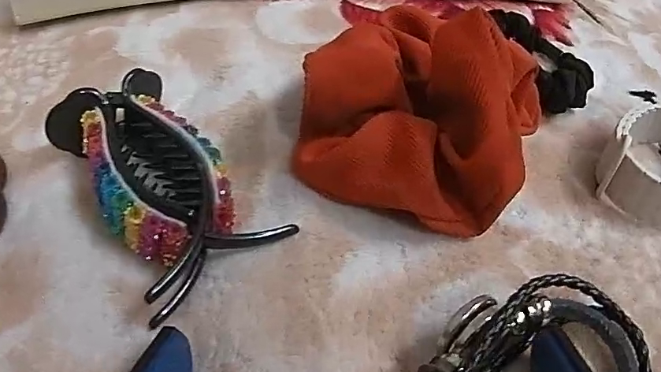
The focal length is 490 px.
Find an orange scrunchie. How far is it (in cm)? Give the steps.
Pixel: (417, 106)
Edges: (305, 78), (521, 136)
Apparent span = √((521 − 305)² + (136 − 78)²) = 224 px
True span ≈ 6.4 cm
Distance = focal length × true span / apparent span = 490 × 6.4 / 224 = 14.0 cm
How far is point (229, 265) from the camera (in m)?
0.135
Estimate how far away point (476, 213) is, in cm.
14.0
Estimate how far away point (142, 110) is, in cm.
14.4
